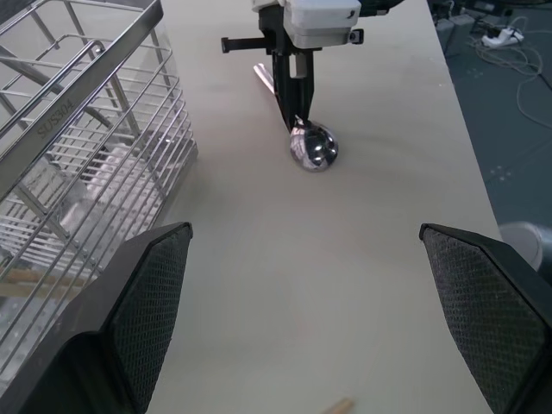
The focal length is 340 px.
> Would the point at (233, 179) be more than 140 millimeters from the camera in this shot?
yes
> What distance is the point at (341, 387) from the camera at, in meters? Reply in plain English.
Measured from the camera, the point at (341, 387) is 0.20 meters away.
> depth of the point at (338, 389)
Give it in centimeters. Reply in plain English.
The distance from the camera to the point at (338, 389) is 20 centimeters.
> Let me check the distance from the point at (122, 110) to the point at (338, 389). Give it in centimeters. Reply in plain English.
Going straight from the point at (122, 110) to the point at (338, 389) covers 20 centimeters.
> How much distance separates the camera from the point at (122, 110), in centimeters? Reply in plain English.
The camera sees the point at (122, 110) at a depth of 19 centimeters.
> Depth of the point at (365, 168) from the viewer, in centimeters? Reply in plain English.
The z-distance from the camera to the point at (365, 168) is 30 centimeters.
